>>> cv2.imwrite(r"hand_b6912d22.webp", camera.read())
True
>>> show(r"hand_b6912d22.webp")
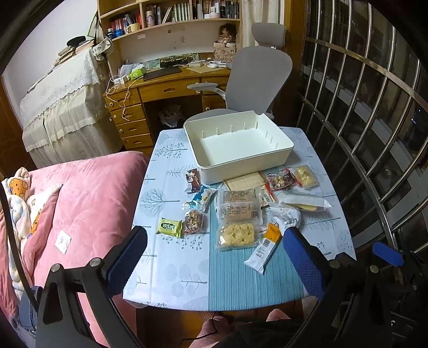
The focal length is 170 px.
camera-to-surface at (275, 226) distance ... 15.6 inches
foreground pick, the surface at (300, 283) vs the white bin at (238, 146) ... The surface at (300, 283)
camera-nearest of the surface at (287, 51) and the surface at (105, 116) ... The surface at (287, 51)
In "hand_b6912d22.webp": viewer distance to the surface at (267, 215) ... 17.2 inches
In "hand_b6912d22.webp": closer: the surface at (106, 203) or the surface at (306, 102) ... The surface at (106, 203)
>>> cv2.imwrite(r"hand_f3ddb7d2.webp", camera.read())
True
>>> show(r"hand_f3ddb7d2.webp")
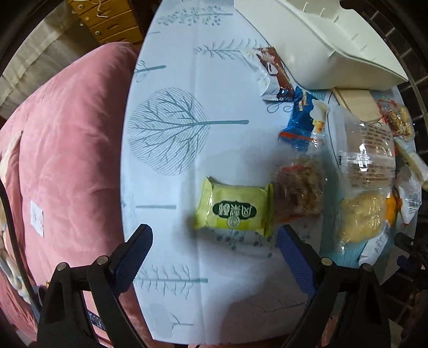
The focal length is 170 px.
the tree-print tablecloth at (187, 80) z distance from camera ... 6.4 inches
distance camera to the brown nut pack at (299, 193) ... 5.2 inches
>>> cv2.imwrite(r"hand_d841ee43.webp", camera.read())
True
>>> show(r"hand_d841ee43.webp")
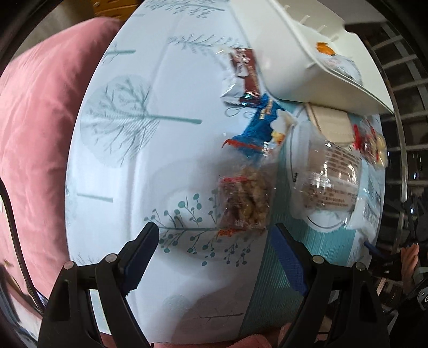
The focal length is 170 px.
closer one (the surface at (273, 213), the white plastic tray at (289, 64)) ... The white plastic tray at (289, 64)
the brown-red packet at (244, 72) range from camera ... 5.7 inches
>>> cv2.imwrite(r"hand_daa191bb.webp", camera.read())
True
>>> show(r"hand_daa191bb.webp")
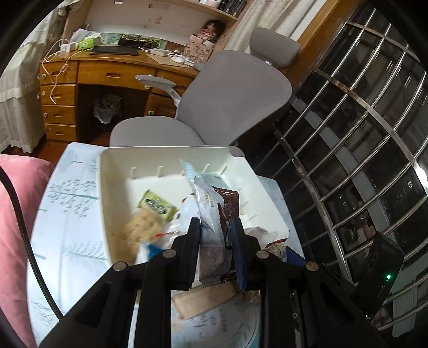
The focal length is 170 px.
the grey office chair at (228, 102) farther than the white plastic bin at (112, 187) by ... 14.4 inches
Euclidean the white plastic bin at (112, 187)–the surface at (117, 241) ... 4.8 inches
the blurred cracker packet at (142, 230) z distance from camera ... 9.5 inches
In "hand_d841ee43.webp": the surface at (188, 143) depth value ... 5.9 inches
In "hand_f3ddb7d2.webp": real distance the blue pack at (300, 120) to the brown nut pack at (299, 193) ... 2.9 inches
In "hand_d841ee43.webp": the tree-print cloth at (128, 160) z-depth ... 5.4 inches
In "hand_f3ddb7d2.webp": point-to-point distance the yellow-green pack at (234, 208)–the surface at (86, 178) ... 13.7 inches
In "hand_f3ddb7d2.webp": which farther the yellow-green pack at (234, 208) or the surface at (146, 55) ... The surface at (146, 55)
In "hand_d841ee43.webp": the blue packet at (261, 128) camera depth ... 5.8 inches
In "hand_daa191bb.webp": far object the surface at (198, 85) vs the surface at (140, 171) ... The surface at (198, 85)
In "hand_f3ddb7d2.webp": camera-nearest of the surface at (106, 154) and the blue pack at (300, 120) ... The blue pack at (300, 120)
